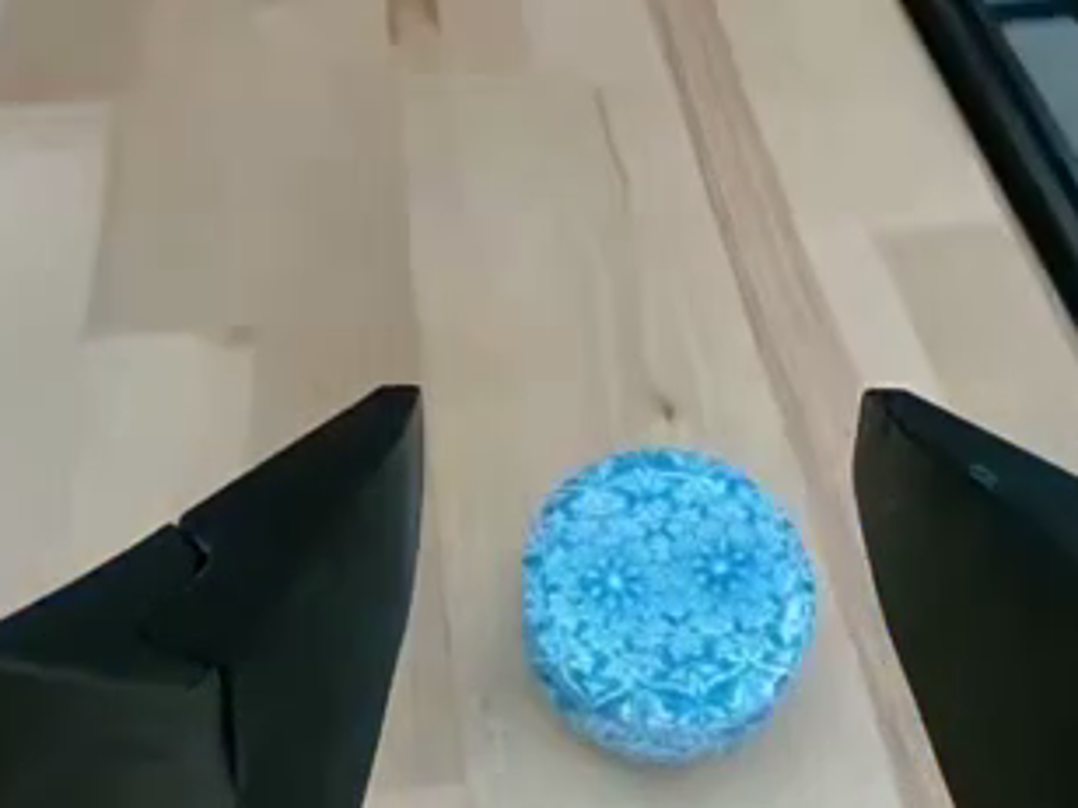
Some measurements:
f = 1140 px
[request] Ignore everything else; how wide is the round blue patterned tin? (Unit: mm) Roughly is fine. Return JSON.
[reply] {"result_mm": 60}
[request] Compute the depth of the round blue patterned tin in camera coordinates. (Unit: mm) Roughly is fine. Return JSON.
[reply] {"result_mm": 242}
